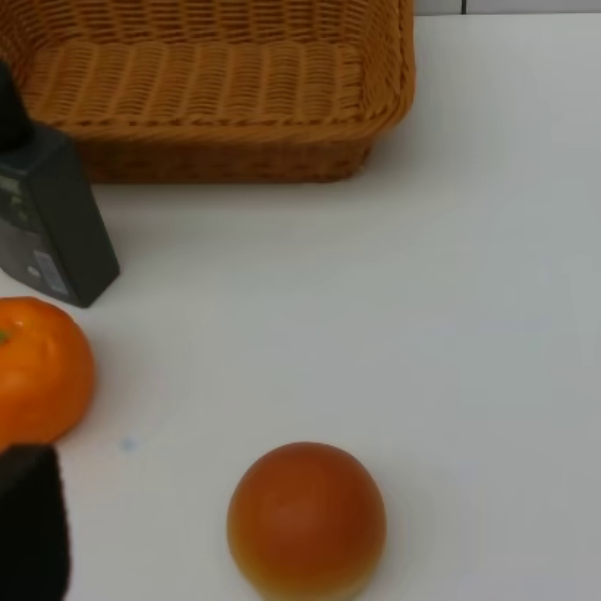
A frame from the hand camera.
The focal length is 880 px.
the dark pump bottle at (21, 189) distance from fingertips = 0.350 meters
jaw tip to the red-yellow fruit at (305, 521) distance = 0.241 meters
